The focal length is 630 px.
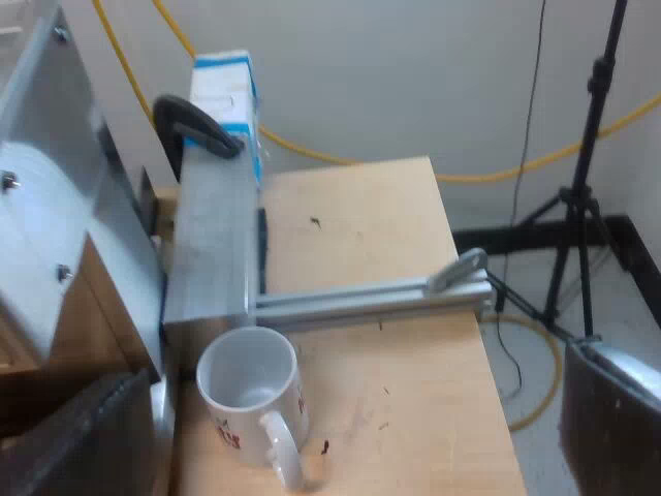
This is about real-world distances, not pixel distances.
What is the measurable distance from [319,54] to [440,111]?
29.6 centimetres

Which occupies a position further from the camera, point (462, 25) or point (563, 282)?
point (563, 282)

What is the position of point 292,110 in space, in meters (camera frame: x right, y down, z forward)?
(-0.099, -0.317, 1.335)

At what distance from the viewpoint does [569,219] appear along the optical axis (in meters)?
1.32

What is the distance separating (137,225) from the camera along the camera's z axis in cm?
56.4

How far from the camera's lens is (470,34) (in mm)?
1245

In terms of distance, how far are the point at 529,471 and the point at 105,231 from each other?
1099 mm

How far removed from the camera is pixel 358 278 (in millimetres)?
702

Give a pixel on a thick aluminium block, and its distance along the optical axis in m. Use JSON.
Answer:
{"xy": [212, 238], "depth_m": 0.648}

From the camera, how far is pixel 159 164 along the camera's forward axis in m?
1.38

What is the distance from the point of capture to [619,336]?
1.53 metres

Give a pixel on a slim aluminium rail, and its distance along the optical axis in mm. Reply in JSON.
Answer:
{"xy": [373, 300], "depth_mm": 634}

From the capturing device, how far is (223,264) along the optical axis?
2.029 ft

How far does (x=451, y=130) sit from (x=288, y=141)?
0.36 meters

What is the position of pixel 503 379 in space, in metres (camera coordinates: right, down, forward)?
(0.381, 0.279, 1.474)

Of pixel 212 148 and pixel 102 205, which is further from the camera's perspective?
pixel 212 148

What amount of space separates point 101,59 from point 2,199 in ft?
3.16

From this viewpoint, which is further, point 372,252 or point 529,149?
point 529,149

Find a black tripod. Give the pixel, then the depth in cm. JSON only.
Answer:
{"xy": [584, 172], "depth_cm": 123.2}

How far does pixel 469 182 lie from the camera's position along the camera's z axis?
1531 mm
